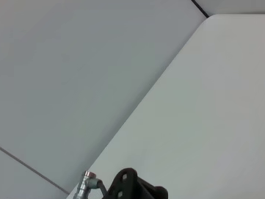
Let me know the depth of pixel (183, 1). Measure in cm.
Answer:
About 80.4cm.
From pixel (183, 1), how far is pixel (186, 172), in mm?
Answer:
About 353mm, straight-line.
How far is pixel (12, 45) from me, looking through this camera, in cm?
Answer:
Maybe 69.7cm.
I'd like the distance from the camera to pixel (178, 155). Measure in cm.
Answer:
It's 60.7cm away.
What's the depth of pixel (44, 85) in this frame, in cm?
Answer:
Maybe 73.2cm.
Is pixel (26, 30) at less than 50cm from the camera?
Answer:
nope
